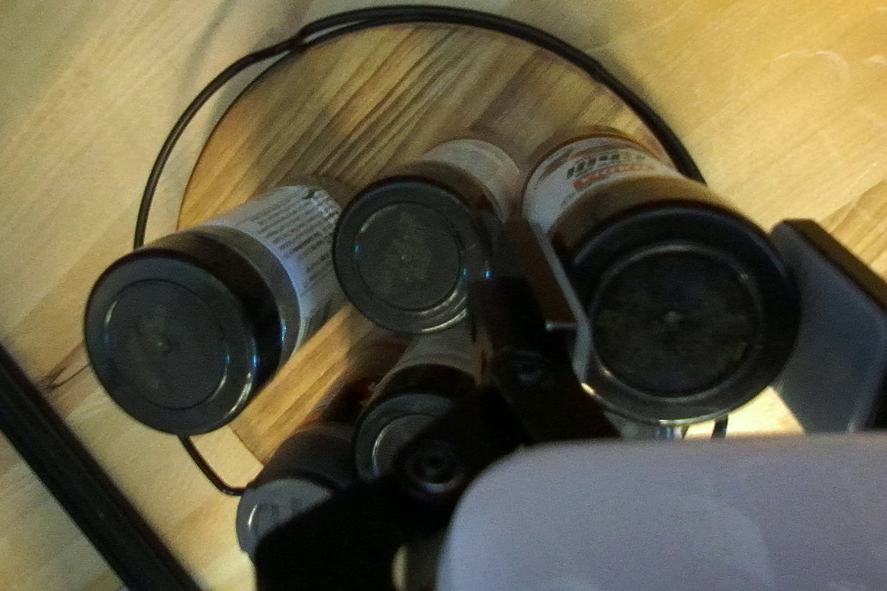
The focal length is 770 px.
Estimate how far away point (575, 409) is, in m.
0.106
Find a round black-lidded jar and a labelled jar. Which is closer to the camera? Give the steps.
Round black-lidded jar: pixel (677, 272), depth ~ 14.1 cm
Labelled jar: pixel (212, 302), depth ~ 21.0 cm
Comparison: 14.1 < 21.0
Closer to the camera: round black-lidded jar
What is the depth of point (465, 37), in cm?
29.4
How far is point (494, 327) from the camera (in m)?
0.131
